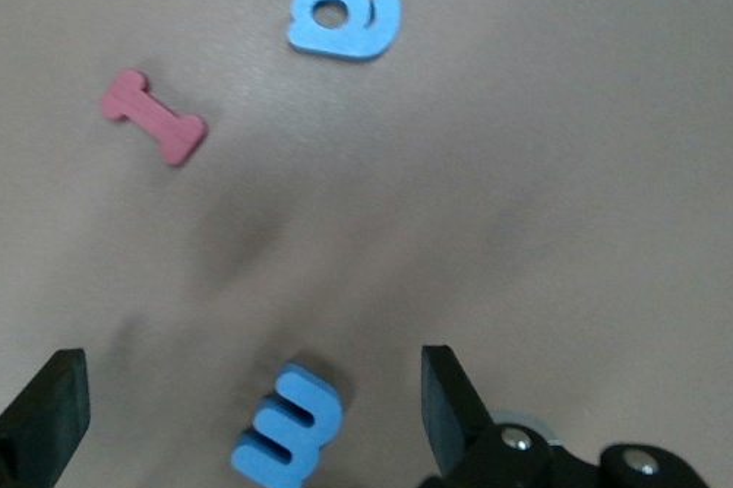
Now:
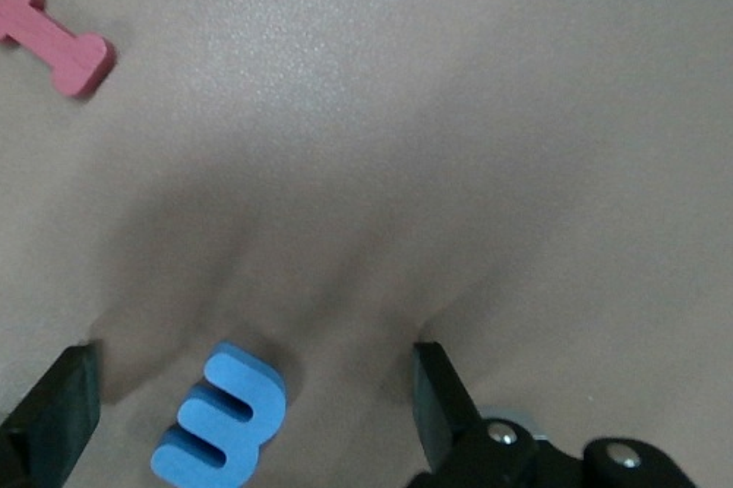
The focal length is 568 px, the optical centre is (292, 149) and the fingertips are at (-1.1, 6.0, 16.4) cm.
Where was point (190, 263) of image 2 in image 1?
[264, 298]
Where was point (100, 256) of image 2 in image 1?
[189, 290]
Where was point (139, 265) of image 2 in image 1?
[222, 298]
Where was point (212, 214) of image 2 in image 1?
[281, 257]
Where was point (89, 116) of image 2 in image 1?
[185, 178]
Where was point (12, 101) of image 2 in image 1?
[122, 165]
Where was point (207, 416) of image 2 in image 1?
[277, 422]
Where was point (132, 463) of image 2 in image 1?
[212, 461]
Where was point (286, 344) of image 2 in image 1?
[340, 364]
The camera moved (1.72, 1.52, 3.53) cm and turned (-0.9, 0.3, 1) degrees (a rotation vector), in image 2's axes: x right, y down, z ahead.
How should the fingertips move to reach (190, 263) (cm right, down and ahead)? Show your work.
Match in image 1: (264, 298)
Lens distortion: small
Corrected for the turn = (264, 298) rotated by (0.9, -0.3, -1) degrees = (264, 289)
Parallax in x = 264 - 190 = 74 px
Pixels from centre = 264 - 292 = -28 px
Depth = (focal length × move right - pixels from centre × move ahead) / parallax = (568 × 1.72 - (-28) × 3.53) / 74 = (976.96 - (-98.84)) / 74 = 1075.8 / 74 = 14.5 cm
Right of the camera = (x - centre x) × depth / focal length = (190 - 292) × 14.5 / 568 = -2.6 cm
Down from the camera = (y - centre y) × depth / focal length = (263 - 149) × 14.5 / 568 = 2.9 cm
From the fingertips = (right, down, depth) - fingertips = (-2.6, 2.9, 14.5) - (-1.1, 6.0, 16.4) = (-1.5, -3.1, -1.9) cm
Between the fingers? no
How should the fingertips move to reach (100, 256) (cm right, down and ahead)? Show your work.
Match in image 1: (189, 290)
Lens distortion: small
Corrected for the turn = (189, 290) rotated by (0.9, -0.3, -1) degrees = (189, 282)
Parallax in x = 189 - 100 = 89 px
Pixels from centre = 189 - 292 = -103 px
Depth = (focal length × move right - pixels from centre × move ahead) / parallax = (568 × 1.72 - (-103) × 3.53) / 89 = (976.96 - (-363.59)) / 89 = 1340.55 / 89 = 15.1 cm
Right of the camera = (x - centre x) × depth / focal length = (100 - 292) × 15.1 / 568 = -5.1 cm
Down from the camera = (y - centre y) × depth / focal length = (256 - 149) × 15.1 / 568 = 2.8 cm
From the fingertips = (right, down, depth) - fingertips = (-5.1, 2.8, 15.1) - (-1.1, 6.0, 16.4) = (-4.0, -3.2, -1.3) cm
Between the fingers? no
